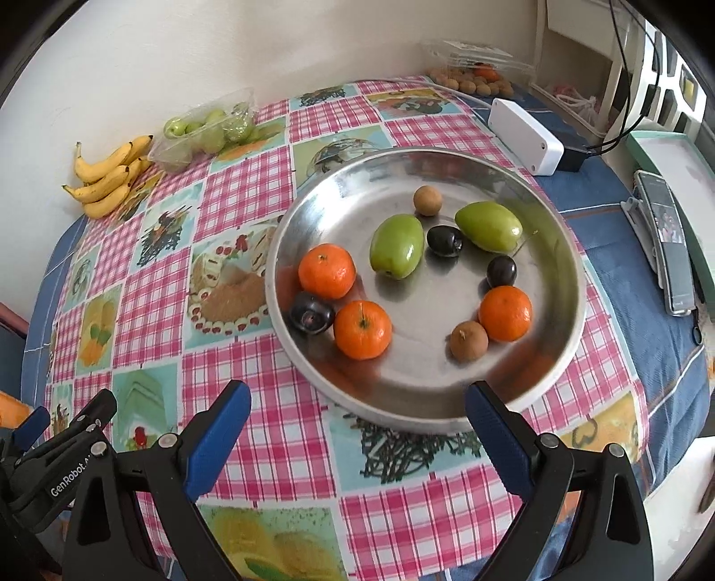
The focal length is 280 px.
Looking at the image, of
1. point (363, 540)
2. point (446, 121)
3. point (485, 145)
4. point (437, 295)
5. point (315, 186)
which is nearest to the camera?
point (363, 540)

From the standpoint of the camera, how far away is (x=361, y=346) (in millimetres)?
164

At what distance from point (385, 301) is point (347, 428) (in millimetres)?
93

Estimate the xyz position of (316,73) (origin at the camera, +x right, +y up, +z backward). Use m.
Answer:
(-0.071, 0.422, -0.357)

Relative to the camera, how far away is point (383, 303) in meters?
0.20

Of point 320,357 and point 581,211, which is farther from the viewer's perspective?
point 581,211

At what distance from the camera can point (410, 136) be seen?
10.97 inches

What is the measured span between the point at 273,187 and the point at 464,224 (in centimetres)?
20.5

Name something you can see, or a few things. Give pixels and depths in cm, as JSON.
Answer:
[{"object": "round steel tray", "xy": [576, 286], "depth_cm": 14.8}]

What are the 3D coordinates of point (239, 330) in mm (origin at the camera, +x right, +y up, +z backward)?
(-95, -19, -208)

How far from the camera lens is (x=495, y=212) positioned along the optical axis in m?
0.18

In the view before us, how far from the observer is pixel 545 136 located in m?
0.20

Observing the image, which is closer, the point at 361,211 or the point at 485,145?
the point at 361,211

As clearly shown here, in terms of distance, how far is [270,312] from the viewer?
0.17 m

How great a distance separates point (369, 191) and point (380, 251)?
3.46 inches

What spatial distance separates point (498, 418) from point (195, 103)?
0.61 metres

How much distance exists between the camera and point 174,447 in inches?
2.39

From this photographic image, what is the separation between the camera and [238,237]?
24.9 cm
